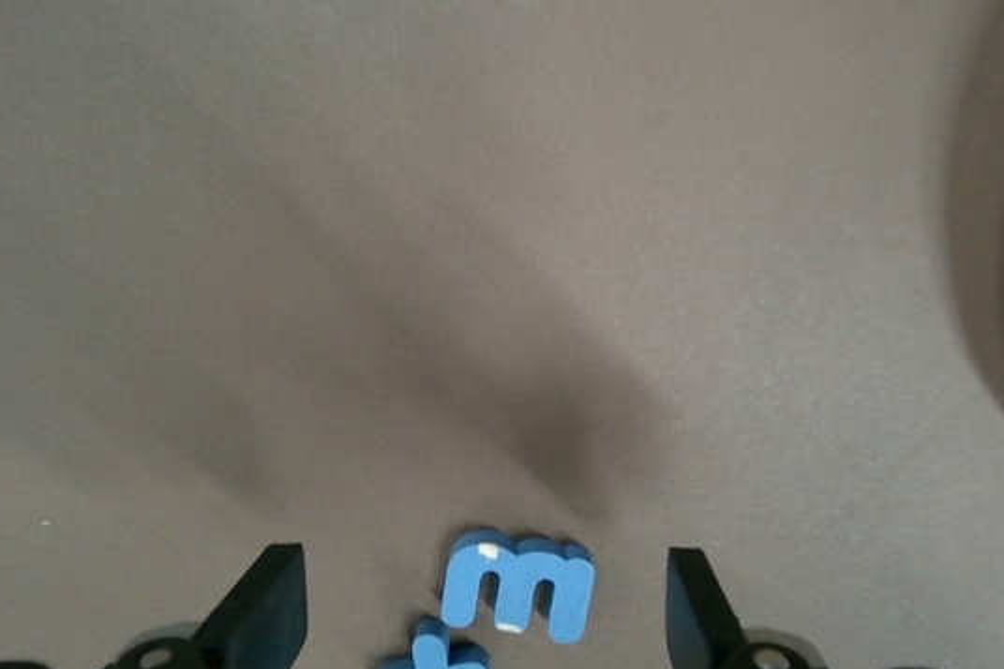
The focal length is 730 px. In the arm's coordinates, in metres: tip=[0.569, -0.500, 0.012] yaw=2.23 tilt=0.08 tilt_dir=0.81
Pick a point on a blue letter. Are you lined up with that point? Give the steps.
Blue letter: pixel (531, 563)
Going straight down, the gripper lands at: (487, 571)
Offset right in the picture ≈ 0.011 m
Offset up in the picture ≈ 0.001 m
Picture right, in the arm's axes = (cos(yaw), sin(yaw)) = (cos(2.23), sin(2.23)) = (-0.612, 0.790)
Picture up, in the arm's axes = (-sin(yaw), cos(yaw)) = (-0.790, -0.612)
Move = offset right × picture right + offset up × picture up = 0.011 × (-0.612, 0.790) + 0.001 × (-0.790, -0.612) = (-0.008, 0.008) m
Target = tip + move = (0.569, -0.500) + (-0.008, 0.008) = (0.561, -0.492) m
Length of the move = √((-0.008)² + 0.008²) = 0.011 m
Lined up (within 0.02 m)? 0.011 < 0.02, so yes
